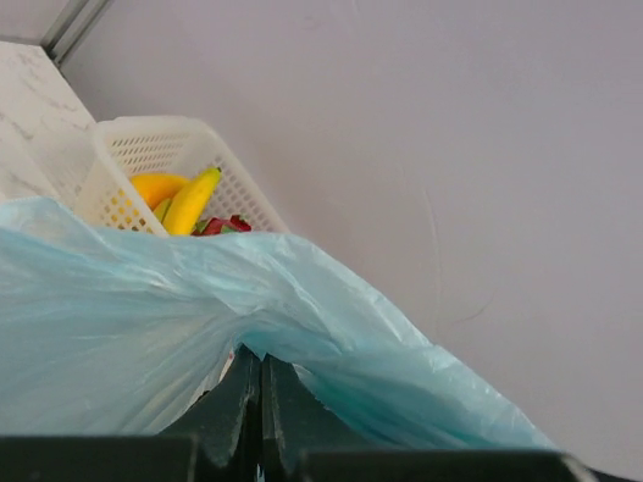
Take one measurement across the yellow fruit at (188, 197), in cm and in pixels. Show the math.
Actual span ≈ 3.1 cm
Edges: (178, 192), (204, 207)
Span in pixels = sqrt((204 - 178)^2 + (207 - 192)^2) = 30 px
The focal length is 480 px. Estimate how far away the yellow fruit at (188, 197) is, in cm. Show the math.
Distance from the camera = focal length * actual span / span in pixels = 480 * 3.1 / 30 = 49.6 cm
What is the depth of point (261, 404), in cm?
10.1
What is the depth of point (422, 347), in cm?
11.3
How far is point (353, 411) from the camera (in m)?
0.12
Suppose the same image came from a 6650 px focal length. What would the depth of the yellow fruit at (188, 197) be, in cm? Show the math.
Distance from the camera = focal length * actual span / span in pixels = 6650 * 3.1 / 30 = 687.2 cm
